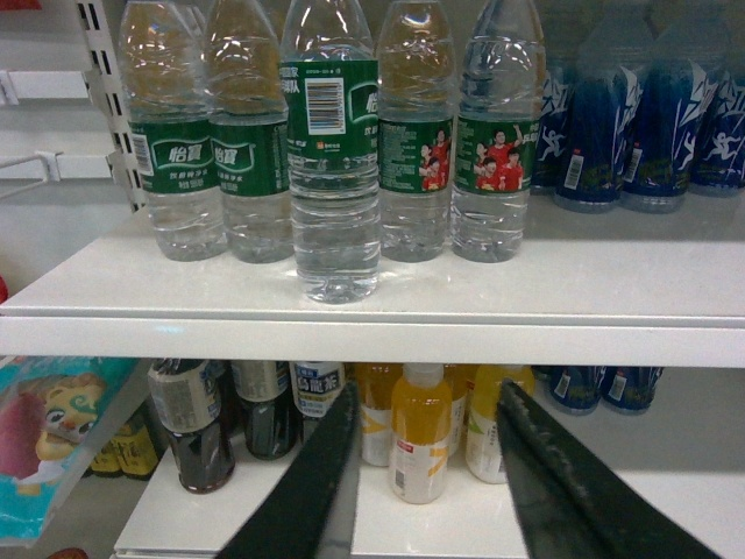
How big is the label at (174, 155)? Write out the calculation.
True size ≈ 5.9 cm
Edge pixels: (136, 160), (213, 152)
Apparent size = √((213 - 136)² + (160 - 152)²) = 77 px
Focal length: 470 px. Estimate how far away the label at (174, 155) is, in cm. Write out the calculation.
Depth = focal length × true size / apparent size = 470 × 5.9 / 77 = 36.0 cm
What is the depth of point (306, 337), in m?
0.33
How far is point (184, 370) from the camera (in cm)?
47.1
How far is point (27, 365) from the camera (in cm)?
61.1
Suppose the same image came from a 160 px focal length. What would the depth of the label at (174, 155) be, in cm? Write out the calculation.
Depth = focal length × true size / apparent size = 160 × 5.9 / 77 = 12.3 cm
